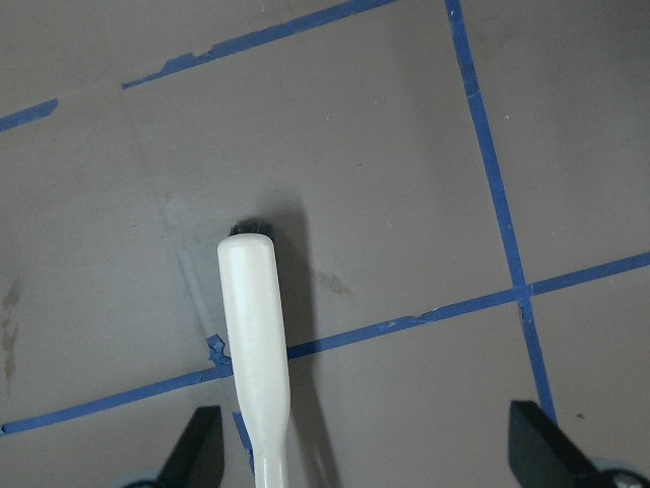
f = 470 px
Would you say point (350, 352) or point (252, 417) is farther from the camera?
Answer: Point (350, 352)
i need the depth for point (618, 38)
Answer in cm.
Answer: 33.0 cm
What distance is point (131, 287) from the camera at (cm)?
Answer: 37.6 cm
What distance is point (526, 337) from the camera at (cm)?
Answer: 36.6 cm
